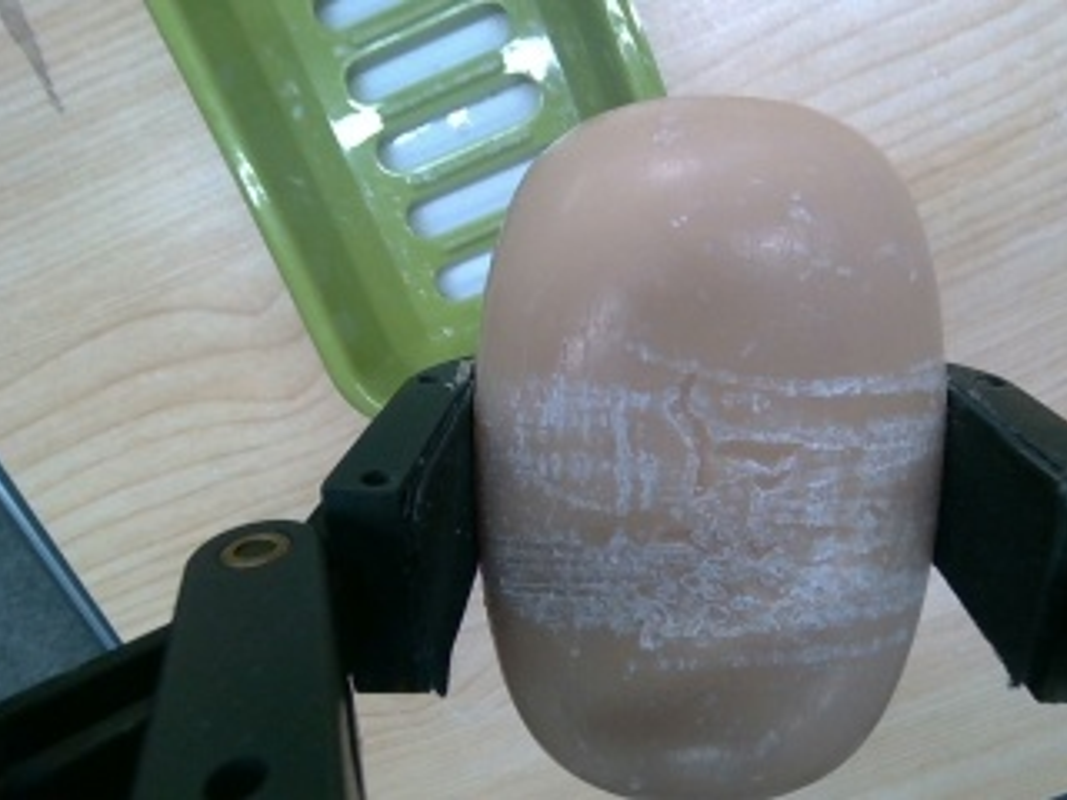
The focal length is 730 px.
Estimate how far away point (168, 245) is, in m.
0.19
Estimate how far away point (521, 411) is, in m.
0.07
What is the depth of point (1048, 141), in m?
0.19
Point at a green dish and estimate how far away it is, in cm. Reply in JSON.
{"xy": [388, 105], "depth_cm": 17.7}
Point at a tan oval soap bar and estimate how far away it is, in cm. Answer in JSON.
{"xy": [711, 391], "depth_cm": 6.9}
